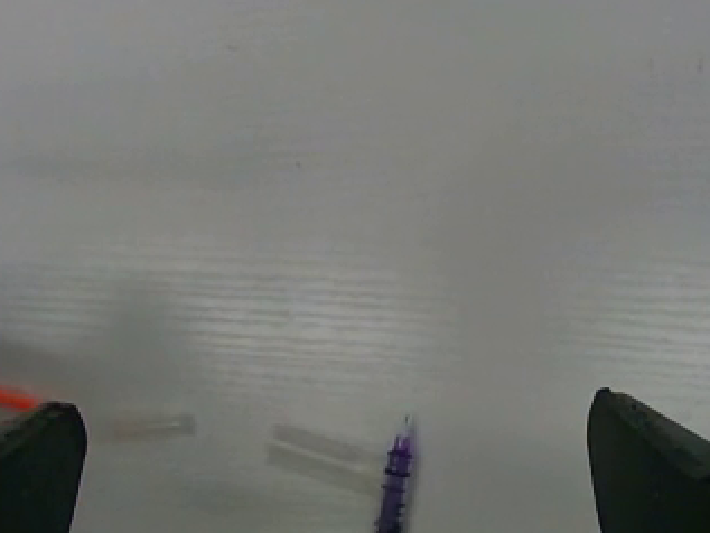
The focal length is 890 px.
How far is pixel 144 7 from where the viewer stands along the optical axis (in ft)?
1.17

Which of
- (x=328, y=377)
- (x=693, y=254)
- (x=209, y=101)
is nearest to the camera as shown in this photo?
(x=693, y=254)

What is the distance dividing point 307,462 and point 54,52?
19.5cm

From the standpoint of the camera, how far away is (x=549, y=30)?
1.046 ft

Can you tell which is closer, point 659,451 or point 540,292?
point 659,451

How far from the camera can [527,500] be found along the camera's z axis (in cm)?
29.9

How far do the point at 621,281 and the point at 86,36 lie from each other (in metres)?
0.23

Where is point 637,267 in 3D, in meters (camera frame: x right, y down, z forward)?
(0.096, 0.001, 0.301)

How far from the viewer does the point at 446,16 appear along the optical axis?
0.33m

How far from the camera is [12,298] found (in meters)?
0.35

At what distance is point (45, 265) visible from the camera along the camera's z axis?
352mm

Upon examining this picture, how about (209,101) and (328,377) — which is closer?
(328,377)

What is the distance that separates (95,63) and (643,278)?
228 mm

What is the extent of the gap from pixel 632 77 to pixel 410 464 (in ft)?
0.51

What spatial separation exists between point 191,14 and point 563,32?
0.14 metres

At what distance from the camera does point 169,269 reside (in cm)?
34.0

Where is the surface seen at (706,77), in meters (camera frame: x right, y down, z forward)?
(0.121, -0.065, 0.304)

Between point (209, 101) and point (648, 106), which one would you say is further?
point (209, 101)

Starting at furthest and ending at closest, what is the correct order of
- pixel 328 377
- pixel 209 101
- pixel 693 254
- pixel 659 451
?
pixel 209 101 > pixel 328 377 > pixel 693 254 > pixel 659 451

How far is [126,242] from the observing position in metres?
0.35

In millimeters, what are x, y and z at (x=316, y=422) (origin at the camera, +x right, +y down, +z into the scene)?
(-14, 56, 319)

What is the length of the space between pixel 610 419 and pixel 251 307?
209 millimetres

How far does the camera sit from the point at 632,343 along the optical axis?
0.30 metres
